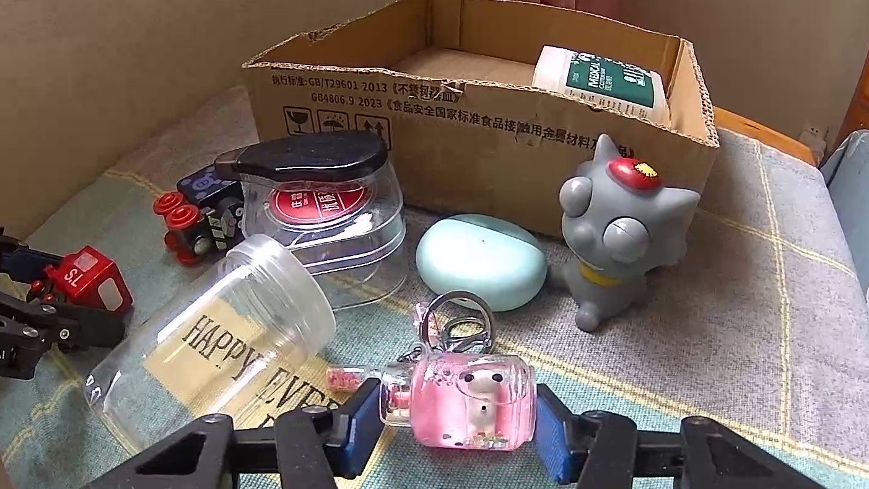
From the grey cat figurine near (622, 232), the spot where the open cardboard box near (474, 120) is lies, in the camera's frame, 2.1 inches to the left, 2.2 inches up and 1.7 inches forward.
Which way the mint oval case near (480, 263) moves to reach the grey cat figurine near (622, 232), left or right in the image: right.
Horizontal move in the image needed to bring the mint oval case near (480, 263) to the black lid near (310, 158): left.
